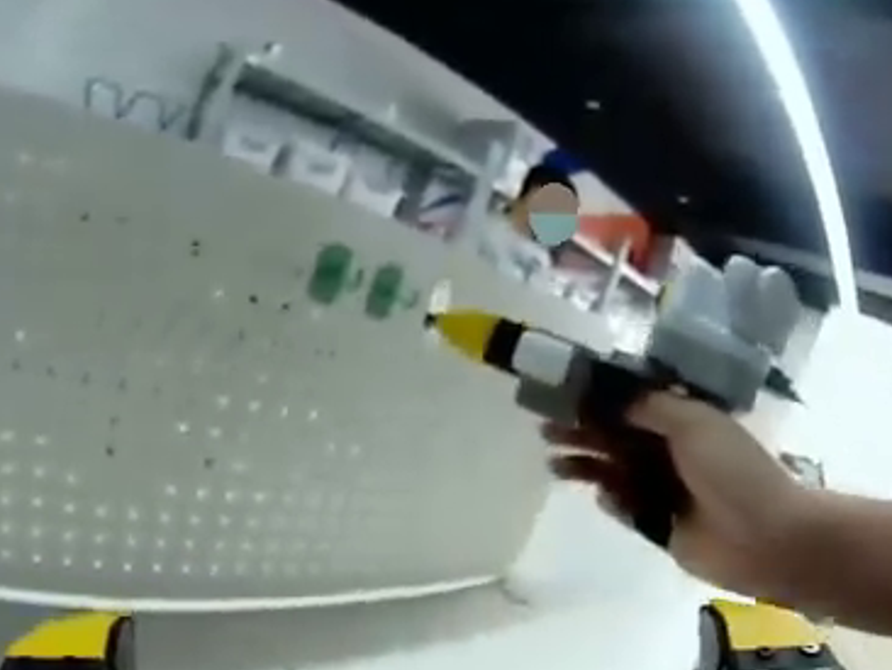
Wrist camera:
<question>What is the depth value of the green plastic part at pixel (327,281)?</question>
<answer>About 0.376m.</answer>
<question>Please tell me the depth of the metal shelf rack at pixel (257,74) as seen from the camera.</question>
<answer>About 2.005m.</answer>
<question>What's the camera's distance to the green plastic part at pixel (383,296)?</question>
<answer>About 0.408m.</answer>
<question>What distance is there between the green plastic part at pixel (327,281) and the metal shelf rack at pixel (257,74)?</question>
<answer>About 2.178m.</answer>
